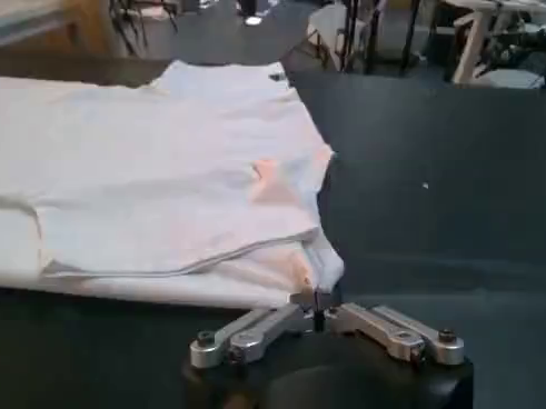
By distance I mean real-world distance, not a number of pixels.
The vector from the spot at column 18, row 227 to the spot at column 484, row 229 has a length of 14 in.
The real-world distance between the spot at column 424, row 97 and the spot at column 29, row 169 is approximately 19 in.
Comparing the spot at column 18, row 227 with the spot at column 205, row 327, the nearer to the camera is the spot at column 205, row 327.
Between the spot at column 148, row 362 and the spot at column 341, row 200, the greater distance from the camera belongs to the spot at column 341, row 200.
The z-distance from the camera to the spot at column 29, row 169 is 13 in.
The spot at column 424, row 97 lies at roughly 21 in from the camera.
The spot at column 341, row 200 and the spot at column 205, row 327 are 7 in apart.
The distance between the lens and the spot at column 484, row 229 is 12 in.
